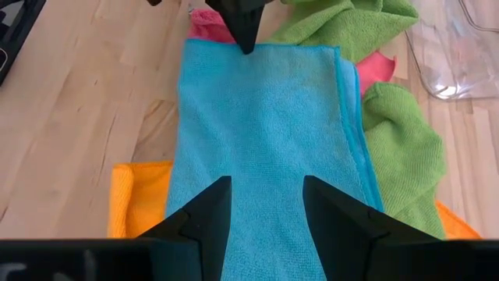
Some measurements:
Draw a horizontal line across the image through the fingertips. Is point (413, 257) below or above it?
In the image, point (413, 257) is below the fingertips.
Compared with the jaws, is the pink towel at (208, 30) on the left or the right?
The pink towel at (208, 30)? left.
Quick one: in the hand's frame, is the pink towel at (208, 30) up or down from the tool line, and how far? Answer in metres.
In the gripper frame, the vertical correction needed to align with the pink towel at (208, 30) is 0.076 metres up.
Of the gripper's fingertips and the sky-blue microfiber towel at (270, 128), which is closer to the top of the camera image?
The sky-blue microfiber towel at (270, 128) is closer to the top edge than the gripper's fingertips.
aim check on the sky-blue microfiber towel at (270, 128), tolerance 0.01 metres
nope
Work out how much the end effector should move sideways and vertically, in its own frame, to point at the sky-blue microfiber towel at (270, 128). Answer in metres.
Move 0.012 metres to the right and 0.020 metres down.
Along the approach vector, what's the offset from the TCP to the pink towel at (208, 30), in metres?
0.241 metres from the fingertips.
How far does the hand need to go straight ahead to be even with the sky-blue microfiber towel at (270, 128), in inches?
I'd say 5.8 inches.
